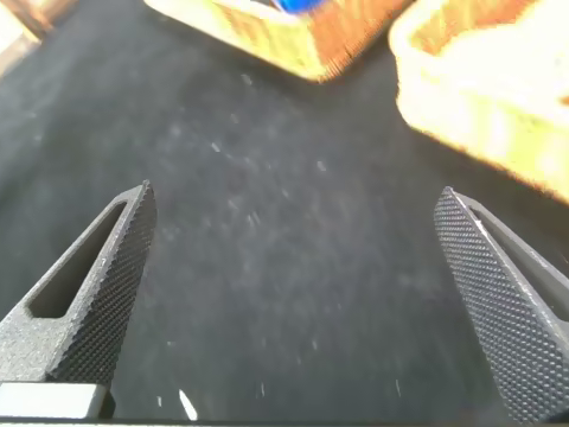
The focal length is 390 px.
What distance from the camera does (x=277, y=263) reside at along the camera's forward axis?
11.69 inches

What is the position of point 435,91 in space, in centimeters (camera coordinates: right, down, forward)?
(10.3, -8.3, 26.9)

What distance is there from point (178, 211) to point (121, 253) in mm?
263

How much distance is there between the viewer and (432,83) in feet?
0.87

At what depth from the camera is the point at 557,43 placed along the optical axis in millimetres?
293

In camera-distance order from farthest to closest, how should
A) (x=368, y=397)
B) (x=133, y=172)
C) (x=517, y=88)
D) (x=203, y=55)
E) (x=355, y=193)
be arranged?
(x=203, y=55) → (x=133, y=172) → (x=355, y=193) → (x=517, y=88) → (x=368, y=397)

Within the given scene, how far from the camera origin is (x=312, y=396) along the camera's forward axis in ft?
0.79

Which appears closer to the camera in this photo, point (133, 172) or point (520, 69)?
point (520, 69)

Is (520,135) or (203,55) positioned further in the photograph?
(203,55)

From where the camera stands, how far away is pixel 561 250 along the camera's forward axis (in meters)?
0.24

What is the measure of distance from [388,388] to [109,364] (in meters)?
0.19

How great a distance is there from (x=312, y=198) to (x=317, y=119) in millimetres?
86

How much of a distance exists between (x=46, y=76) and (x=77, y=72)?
7.2 centimetres

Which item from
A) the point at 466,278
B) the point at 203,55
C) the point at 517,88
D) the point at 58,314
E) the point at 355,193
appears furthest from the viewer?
the point at 203,55

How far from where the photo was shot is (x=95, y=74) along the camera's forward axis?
21.28 inches

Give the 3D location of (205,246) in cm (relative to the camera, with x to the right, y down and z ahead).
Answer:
(-6.8, 2.8, 32.9)

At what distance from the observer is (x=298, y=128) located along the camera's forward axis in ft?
1.18

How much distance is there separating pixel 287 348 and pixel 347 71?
0.26 meters

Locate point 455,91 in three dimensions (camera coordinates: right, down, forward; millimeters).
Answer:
(110, -79, 254)

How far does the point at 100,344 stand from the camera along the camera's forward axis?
88 millimetres

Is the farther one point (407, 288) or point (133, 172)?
point (133, 172)

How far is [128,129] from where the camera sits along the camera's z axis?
1.471ft

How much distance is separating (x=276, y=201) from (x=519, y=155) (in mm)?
176
